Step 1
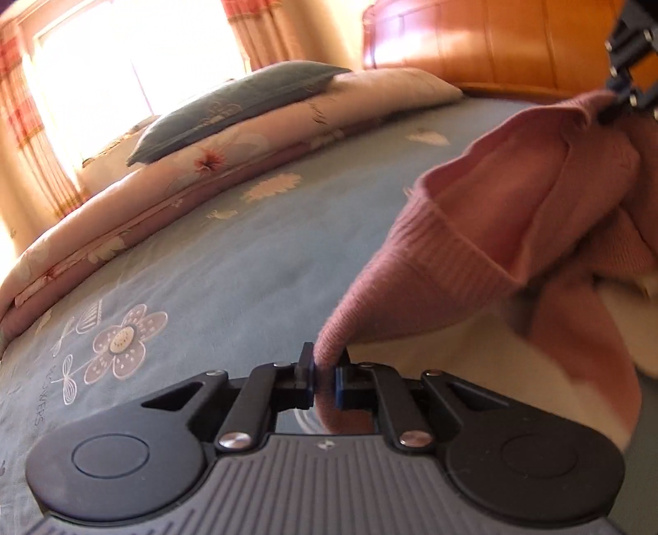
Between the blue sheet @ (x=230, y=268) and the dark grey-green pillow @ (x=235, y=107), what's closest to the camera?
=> The blue sheet
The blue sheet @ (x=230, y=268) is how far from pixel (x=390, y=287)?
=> Approximately 14.5 inches
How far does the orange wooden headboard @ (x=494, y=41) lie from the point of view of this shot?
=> Approximately 28.4 inches
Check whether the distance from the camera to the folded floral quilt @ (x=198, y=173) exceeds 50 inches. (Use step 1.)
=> No
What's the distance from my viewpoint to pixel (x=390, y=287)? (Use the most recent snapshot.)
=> Approximately 4.8 inches
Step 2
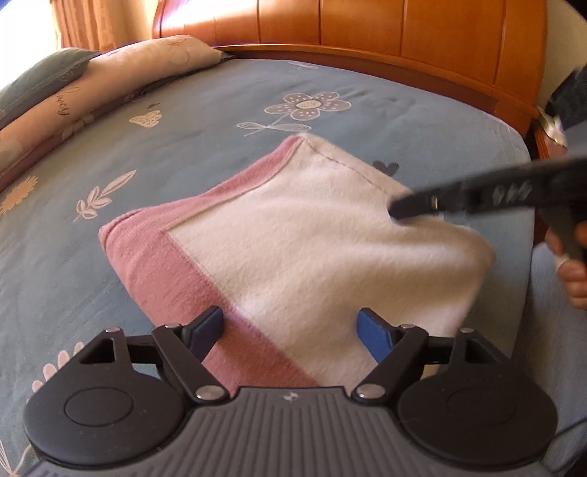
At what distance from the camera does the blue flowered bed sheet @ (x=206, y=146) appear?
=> Approximately 15.4 inches
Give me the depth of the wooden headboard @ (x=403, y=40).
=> Approximately 20.1 inches
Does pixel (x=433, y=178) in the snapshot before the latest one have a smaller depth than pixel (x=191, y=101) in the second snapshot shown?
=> Yes
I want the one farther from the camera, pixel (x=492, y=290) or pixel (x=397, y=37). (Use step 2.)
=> Pixel (x=397, y=37)
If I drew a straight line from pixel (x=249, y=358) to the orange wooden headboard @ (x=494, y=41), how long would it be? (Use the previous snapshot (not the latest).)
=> Approximately 48.1 inches
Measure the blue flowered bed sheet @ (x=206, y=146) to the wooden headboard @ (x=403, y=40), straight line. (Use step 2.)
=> Approximately 23.0 inches
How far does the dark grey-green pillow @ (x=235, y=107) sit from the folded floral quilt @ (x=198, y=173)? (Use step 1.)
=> Approximately 9.1 inches
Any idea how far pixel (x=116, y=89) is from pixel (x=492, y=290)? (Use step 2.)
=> Approximately 38.5 inches
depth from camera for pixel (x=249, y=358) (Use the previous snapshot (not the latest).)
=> Approximately 11.5 inches
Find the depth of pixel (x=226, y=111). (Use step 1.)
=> Approximately 29.8 inches
